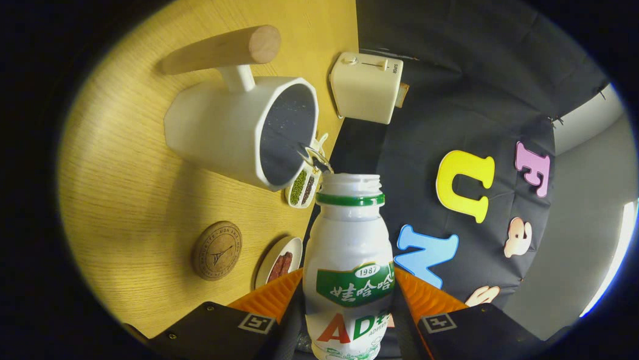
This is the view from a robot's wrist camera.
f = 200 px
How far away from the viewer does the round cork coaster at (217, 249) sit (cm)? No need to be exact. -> Along the camera's viewing axis, the round cork coaster at (217, 249) is 20 cm out.
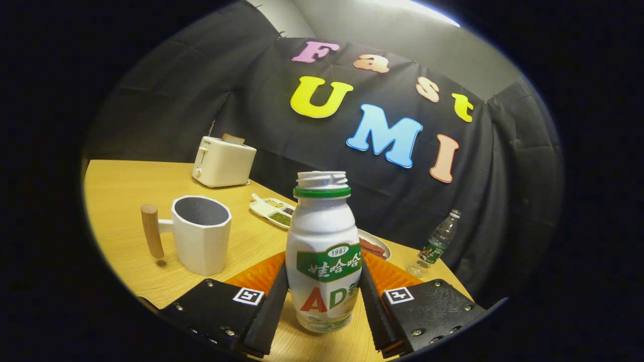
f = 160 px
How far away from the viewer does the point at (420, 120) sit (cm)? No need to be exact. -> Along the camera's viewing axis, the point at (420, 120) is 65 cm out.
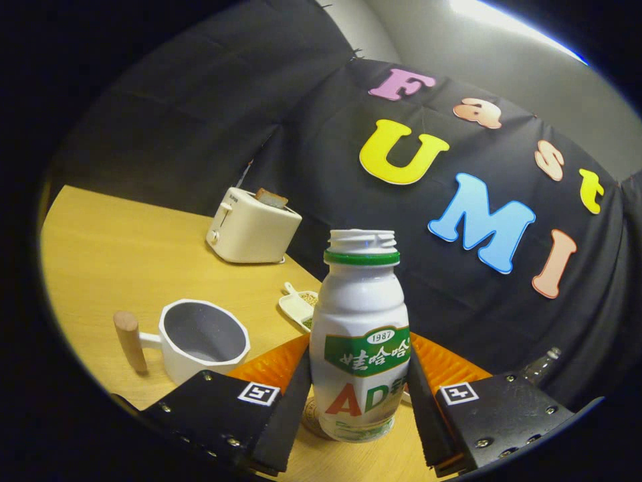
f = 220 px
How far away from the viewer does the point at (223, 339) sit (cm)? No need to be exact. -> Along the camera's viewing axis, the point at (223, 339) is 17 cm out.
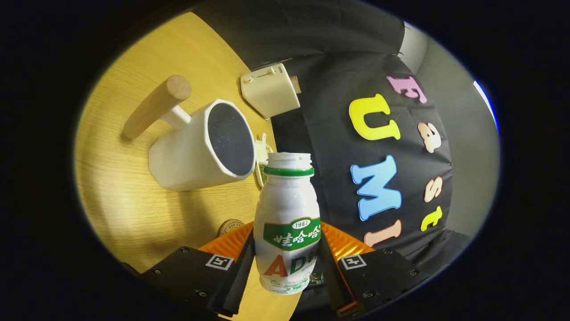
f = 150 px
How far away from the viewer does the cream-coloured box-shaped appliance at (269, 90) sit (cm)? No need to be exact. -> Along the camera's viewing axis, the cream-coloured box-shaped appliance at (269, 90) is 36 cm out.
